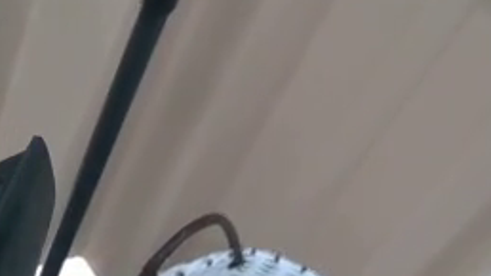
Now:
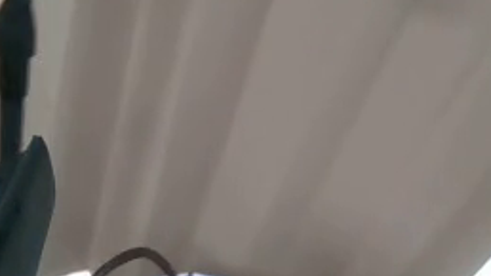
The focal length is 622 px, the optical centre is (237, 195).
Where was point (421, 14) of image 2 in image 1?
[486, 13]
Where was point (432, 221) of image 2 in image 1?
[450, 228]
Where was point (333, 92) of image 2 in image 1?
[384, 85]
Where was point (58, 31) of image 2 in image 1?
out of view
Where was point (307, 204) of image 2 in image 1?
[329, 203]
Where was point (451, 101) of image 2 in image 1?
out of view
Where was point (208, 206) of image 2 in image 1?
[229, 197]
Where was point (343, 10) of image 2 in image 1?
out of view
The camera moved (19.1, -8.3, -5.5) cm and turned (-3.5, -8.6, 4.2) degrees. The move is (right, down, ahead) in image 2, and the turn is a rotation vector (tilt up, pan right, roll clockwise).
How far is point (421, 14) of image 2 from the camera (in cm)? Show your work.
Same point in image 1: (486, 13)
Lens distortion: small
With the camera's turn undone = (486, 13) rotated by (3.5, 8.6, -4.2) degrees = (592, -68)
Parallax in x = 592 - 421 = 171 px
Pixels from centre = 592 - 237 = 355 px
Depth = (focal length · move right - pixels from centre · move ahead) / parallax = (622 · 19.1 - 355 · (-5.5)) / 171 = (11880.2 - (-1952.5)) / 171 = 13832.7 / 171 = 80.9 cm
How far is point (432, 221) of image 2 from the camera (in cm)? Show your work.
Same point in image 1: (450, 228)
Lens distortion: small
With the camera's turn undone = (450, 228) rotated by (3.5, 8.6, -4.2) degrees = (561, 171)
Parallax in x = 561 - 432 = 129 px
Pixels from centre = 561 - 237 = 324 px
Depth = (focal length · move right - pixels from centre · move ahead) / parallax = (622 · 19.1 - 324 · (-5.5)) / 129 = (11880.2 - (-1782)) / 129 = 13662.2 / 129 = 105.9 cm
